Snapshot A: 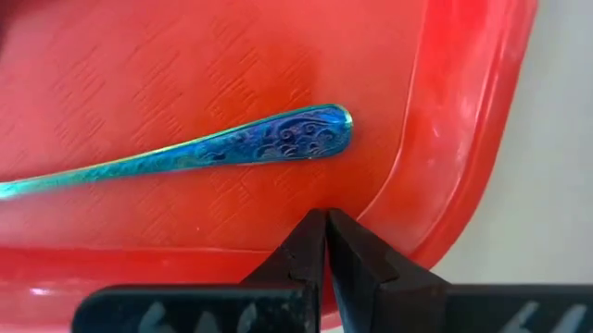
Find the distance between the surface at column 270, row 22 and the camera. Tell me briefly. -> It's about 3.8 inches away.
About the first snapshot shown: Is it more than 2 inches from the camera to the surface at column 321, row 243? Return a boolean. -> true
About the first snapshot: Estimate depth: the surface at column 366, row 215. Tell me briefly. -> About 4.5 inches from the camera.
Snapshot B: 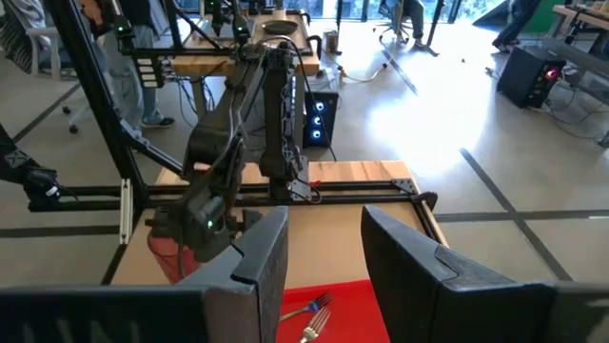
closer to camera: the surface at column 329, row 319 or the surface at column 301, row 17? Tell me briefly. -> Closer: the surface at column 329, row 319
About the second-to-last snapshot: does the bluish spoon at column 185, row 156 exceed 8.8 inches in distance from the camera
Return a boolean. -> false
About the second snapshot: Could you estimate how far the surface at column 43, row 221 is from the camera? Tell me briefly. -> Roughly 76.2 inches from the viewpoint.
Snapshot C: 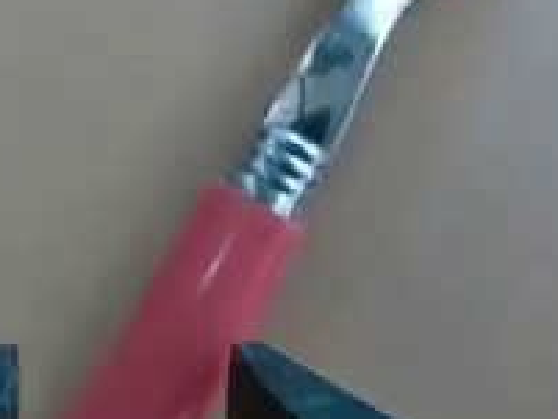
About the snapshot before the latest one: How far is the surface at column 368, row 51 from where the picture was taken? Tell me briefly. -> 180.7 inches or so.
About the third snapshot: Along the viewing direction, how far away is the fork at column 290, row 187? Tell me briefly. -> The camera is 4.8 inches from the fork at column 290, row 187.
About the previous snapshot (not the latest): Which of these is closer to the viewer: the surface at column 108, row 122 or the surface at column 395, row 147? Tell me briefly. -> Going with the surface at column 108, row 122.
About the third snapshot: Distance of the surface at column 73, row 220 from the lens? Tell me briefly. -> It's about 4.9 inches away.
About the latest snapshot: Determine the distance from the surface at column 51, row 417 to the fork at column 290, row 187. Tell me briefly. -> The distance is about 1.8 inches.
